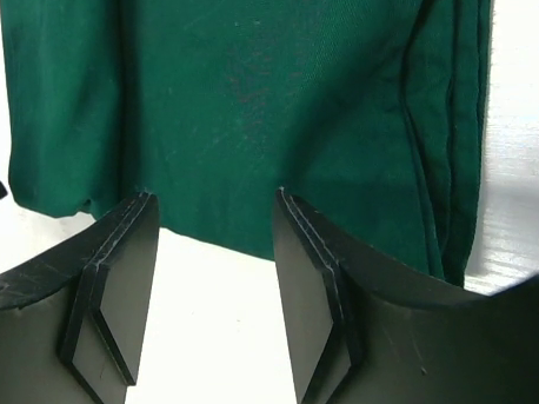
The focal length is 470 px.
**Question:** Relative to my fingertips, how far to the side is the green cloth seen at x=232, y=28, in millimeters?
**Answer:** 11 millimeters right.

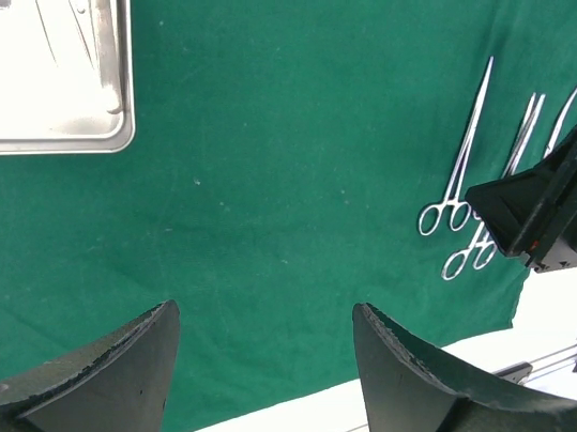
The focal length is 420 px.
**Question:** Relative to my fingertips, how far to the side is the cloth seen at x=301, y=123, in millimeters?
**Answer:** 16 millimeters right.

